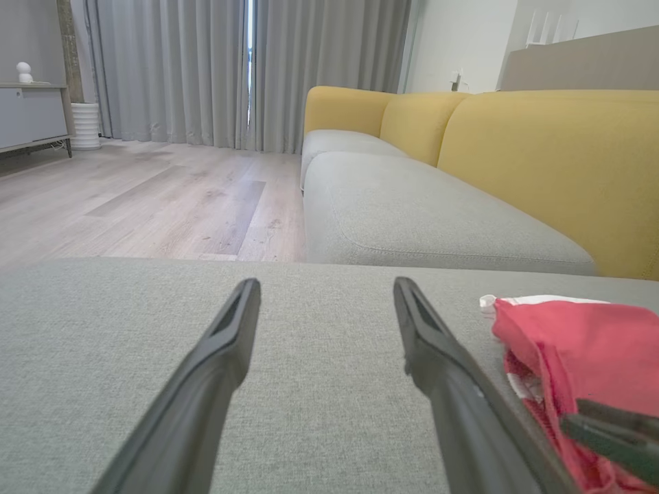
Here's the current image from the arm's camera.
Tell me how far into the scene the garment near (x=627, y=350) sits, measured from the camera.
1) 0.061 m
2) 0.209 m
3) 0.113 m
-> 2)
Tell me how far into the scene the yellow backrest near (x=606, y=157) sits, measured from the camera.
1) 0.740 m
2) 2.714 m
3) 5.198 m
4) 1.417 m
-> 1)
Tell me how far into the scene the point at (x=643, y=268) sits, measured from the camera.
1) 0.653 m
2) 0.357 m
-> 1)
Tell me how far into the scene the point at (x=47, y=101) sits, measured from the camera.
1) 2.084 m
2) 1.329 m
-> 1)
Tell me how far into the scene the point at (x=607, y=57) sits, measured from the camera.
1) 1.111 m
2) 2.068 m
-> 1)
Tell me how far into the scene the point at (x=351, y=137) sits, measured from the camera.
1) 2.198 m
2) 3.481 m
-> 1)
